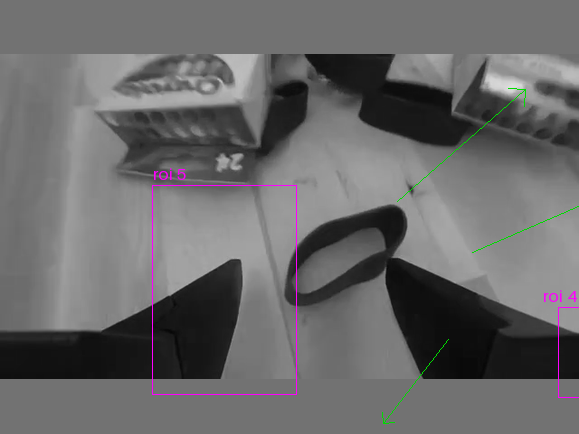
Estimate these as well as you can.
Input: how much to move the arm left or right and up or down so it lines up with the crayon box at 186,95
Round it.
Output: 5 cm to the left; 6 cm up
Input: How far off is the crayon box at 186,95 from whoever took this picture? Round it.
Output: 12 cm
